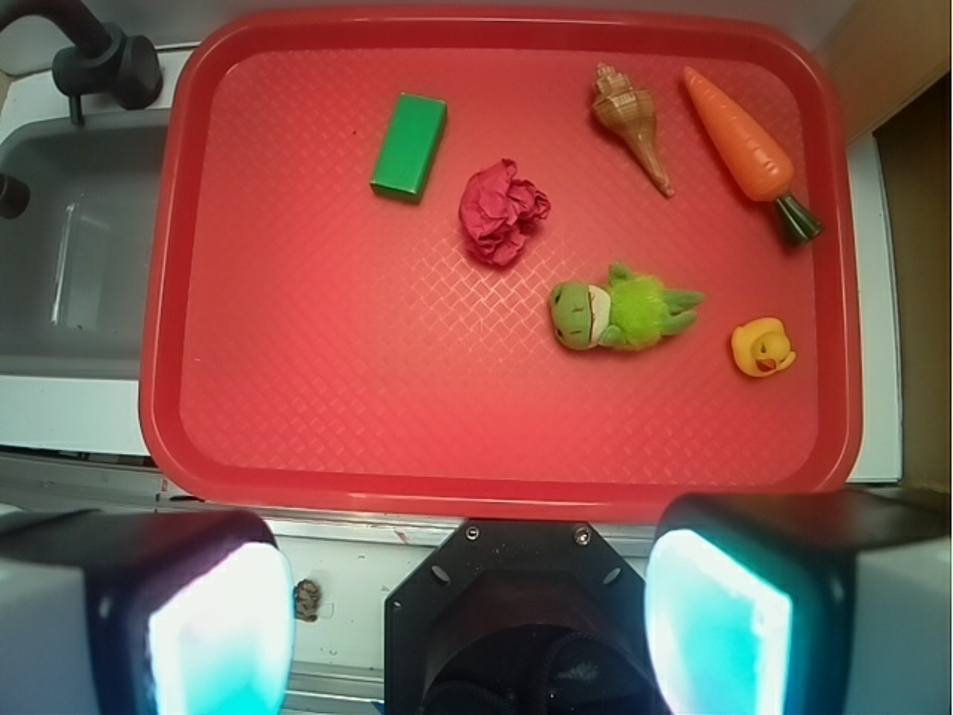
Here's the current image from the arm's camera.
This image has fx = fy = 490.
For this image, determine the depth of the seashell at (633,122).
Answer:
26.9 centimetres
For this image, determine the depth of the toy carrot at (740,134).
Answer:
26.6 centimetres
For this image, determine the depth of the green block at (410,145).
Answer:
27.9 centimetres
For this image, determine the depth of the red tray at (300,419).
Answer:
28.2 centimetres
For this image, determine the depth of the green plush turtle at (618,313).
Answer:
25.1 centimetres
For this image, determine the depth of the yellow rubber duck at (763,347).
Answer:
25.4 centimetres
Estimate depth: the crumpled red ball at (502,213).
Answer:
25.1 centimetres
